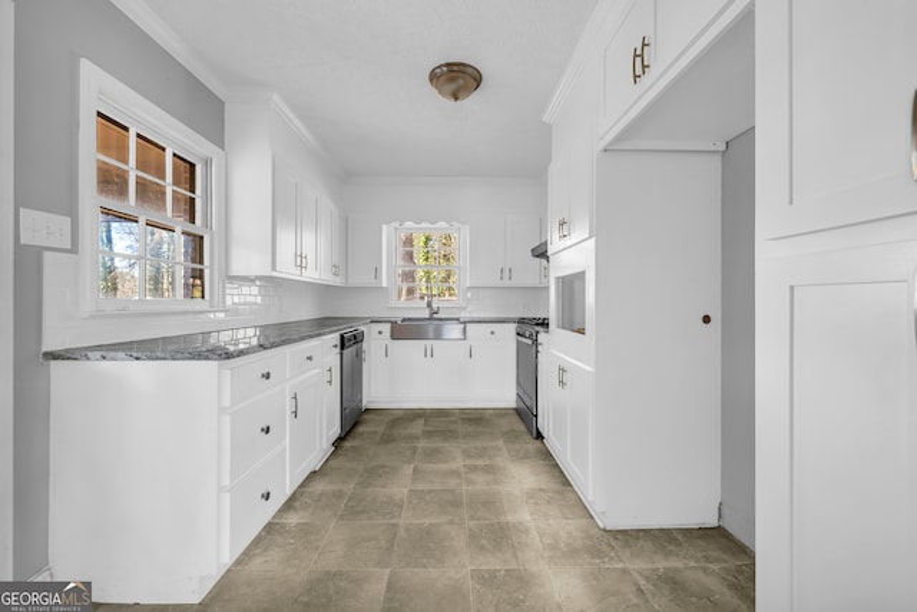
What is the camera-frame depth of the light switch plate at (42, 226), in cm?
150.9
